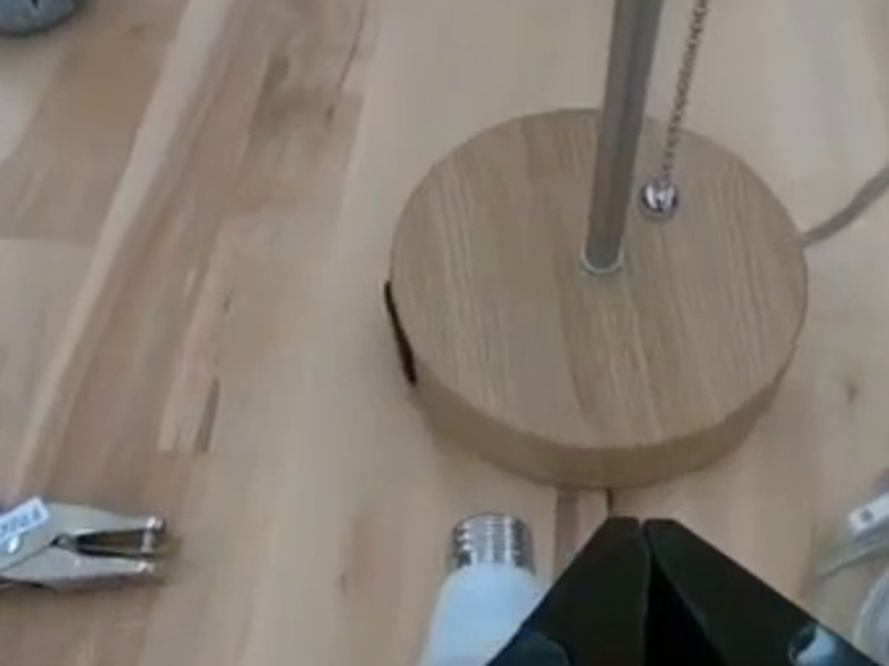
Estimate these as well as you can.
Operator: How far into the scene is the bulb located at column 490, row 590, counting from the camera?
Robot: 230 mm.
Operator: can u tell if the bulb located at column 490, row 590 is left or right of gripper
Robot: Left.
